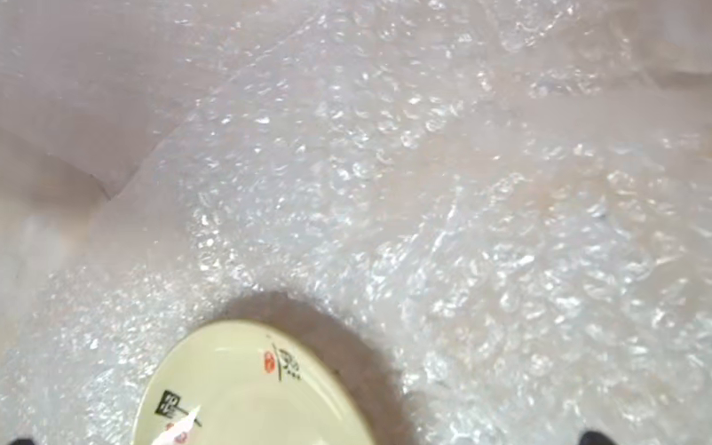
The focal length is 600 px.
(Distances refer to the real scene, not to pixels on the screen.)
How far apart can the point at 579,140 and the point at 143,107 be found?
223 millimetres

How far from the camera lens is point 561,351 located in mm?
204

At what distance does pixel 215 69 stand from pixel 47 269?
0.17 metres

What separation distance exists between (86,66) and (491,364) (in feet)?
0.92

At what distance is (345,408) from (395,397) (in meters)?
0.02

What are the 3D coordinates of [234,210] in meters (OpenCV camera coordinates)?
(-0.058, -0.006, 0.277)

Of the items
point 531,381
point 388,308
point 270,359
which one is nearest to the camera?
point 531,381

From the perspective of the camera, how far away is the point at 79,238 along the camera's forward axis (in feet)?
1.11

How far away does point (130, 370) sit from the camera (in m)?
0.31

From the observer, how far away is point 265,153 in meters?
0.27

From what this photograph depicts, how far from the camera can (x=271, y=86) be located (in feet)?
0.88

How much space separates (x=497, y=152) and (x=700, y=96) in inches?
2.39

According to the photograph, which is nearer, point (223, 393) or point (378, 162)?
point (378, 162)

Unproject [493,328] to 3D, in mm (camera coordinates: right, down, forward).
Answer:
(45, 32, 215)

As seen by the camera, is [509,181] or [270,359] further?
[270,359]

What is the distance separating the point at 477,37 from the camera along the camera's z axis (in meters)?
0.22

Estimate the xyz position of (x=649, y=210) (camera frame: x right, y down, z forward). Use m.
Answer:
(0.087, -0.005, 0.192)

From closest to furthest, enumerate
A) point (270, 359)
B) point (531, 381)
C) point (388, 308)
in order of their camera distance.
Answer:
1. point (531, 381)
2. point (388, 308)
3. point (270, 359)

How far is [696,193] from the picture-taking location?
18.6 cm

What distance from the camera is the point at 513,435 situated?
211mm

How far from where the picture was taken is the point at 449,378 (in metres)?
0.22

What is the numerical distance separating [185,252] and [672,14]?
0.726ft

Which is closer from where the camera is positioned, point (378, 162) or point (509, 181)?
point (509, 181)
